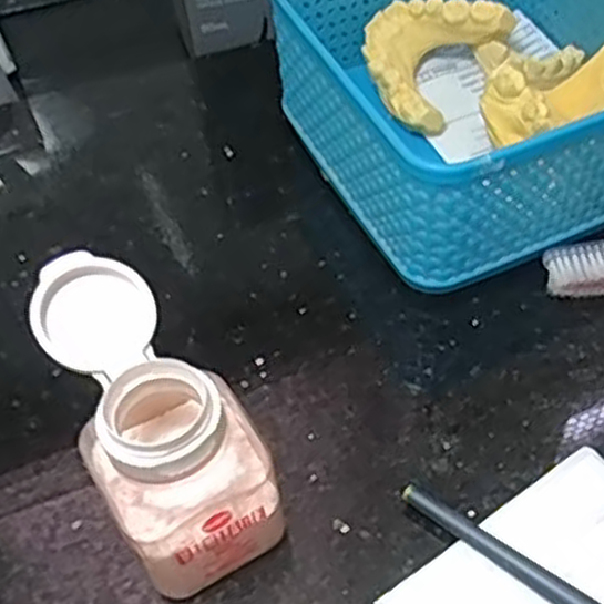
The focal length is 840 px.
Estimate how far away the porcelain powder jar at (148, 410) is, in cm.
22.7
